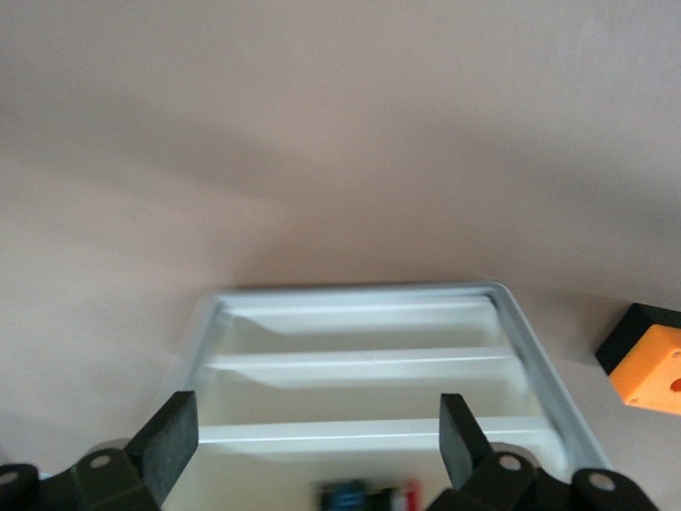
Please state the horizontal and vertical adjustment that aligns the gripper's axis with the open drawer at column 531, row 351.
Right 15.7 cm, then down 2.3 cm
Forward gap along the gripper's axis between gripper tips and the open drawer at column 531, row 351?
15.6 cm
